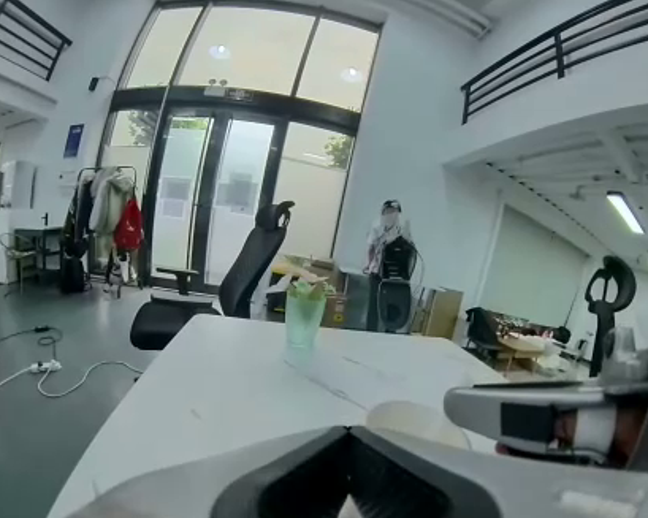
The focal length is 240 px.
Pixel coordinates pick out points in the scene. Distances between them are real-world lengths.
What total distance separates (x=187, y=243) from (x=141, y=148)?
1.473m

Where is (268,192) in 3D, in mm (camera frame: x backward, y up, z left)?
(-3021, 848, 696)

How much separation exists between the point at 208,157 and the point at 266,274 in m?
1.702

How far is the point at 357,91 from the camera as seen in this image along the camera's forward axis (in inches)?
116.36

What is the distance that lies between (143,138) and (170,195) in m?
0.919

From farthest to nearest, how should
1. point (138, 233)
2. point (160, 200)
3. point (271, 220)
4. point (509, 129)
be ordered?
point (160, 200), point (138, 233), point (509, 129), point (271, 220)

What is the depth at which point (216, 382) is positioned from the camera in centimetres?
31.6

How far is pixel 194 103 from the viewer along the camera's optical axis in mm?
2787

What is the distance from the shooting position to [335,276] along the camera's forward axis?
2661mm

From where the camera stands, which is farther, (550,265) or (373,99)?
(550,265)

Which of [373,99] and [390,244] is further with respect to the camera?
[373,99]

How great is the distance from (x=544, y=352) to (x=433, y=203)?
3.167 metres

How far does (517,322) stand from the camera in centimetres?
321.1

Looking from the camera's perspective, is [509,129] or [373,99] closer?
[509,129]

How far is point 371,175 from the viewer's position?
9.403 ft

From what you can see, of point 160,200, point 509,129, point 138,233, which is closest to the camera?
point 509,129

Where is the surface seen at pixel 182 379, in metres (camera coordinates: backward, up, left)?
(-0.305, -0.173, 0.218)

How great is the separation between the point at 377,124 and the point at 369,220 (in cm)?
121.1

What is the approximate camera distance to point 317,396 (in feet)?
1.073

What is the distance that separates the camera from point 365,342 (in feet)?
1.813

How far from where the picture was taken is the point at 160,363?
1.076ft

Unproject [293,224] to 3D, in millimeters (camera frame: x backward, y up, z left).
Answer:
(-3122, 454, 387)

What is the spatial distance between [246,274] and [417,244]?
7.821 ft
